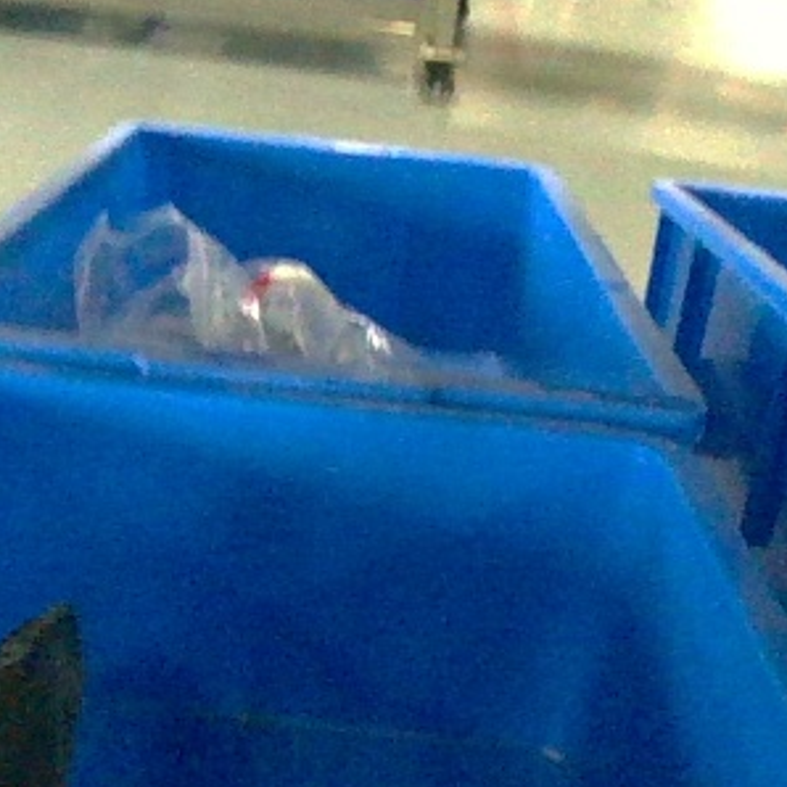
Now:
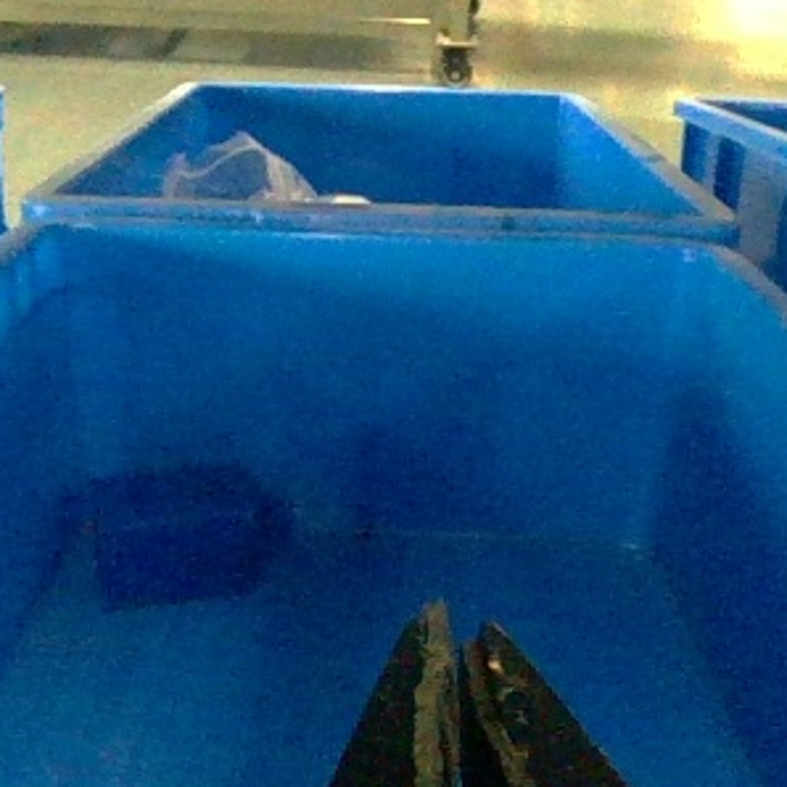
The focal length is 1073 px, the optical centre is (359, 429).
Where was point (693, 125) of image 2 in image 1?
[669, 217]
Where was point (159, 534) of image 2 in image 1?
hidden
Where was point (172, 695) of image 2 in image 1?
out of view
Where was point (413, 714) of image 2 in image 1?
on the gripper
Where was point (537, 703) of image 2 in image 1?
on the gripper
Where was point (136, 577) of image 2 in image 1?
out of view
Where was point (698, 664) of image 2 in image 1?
out of view
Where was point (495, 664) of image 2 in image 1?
on the gripper
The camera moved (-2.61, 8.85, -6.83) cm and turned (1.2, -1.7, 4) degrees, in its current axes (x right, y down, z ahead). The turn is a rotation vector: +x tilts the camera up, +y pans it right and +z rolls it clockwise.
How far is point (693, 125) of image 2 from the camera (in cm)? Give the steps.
Match in image 1: (669, 217)
Lens distortion: small
Without the rotation = (669, 217) rotated by (-1.2, 1.7, -4) degrees = (688, 216)
Parallax in y = 216 - 125 = 91 px
Pixels from centre = 216 - 429 = -213 px
Depth = (focal length * move down - pixels from centre * move ahead) / parallax = (1073 * 8.85 - (-213) * (-6.83)) / 91 = (9496.05 - 1454.79) / 91 = 8041.26 / 91 = 88.4 cm
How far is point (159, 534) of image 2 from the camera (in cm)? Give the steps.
Match in image 1: hidden, so can't triangulate
Depth ~ 46.4 cm
